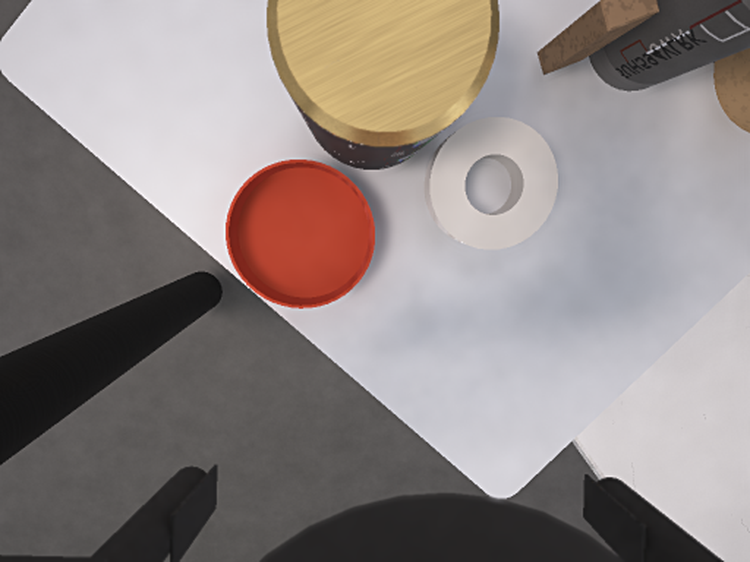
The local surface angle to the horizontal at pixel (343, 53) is 0 deg.
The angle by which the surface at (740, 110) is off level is 87 deg.
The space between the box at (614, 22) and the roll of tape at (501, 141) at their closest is 3.3 cm.
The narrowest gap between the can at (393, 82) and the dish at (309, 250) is 0.5 cm.
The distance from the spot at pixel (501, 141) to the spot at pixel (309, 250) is 12.0 cm.
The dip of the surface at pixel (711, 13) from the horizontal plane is 90 deg.
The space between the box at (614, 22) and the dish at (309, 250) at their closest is 12.1 cm.
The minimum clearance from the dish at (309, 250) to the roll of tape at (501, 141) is 3.2 cm.
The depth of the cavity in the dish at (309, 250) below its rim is 1.5 cm.
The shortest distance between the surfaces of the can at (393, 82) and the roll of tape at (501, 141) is 0.8 cm.
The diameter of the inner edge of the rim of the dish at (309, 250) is 7.6 cm.
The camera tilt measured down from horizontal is 80 deg.
